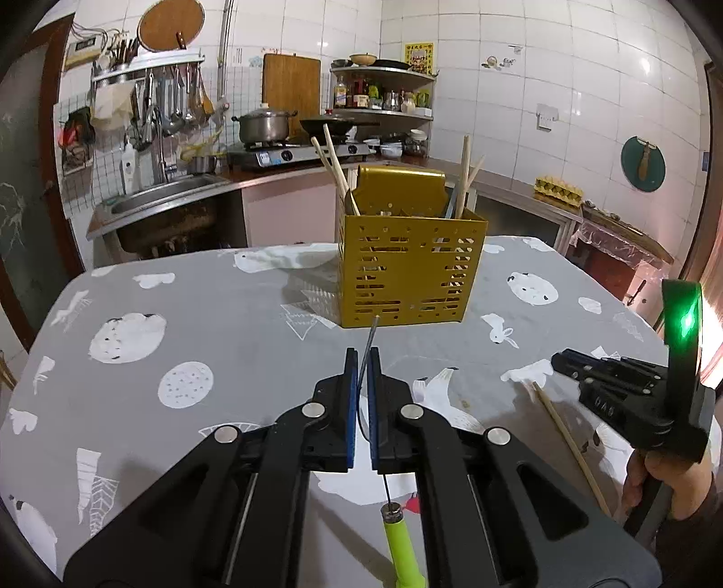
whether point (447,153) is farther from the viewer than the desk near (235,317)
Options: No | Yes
Yes
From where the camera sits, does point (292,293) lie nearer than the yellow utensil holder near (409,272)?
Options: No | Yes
No
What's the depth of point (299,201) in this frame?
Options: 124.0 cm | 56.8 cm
124.0 cm
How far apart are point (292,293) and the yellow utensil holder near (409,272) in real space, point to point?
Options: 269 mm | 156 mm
156 mm
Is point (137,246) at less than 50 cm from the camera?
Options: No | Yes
No
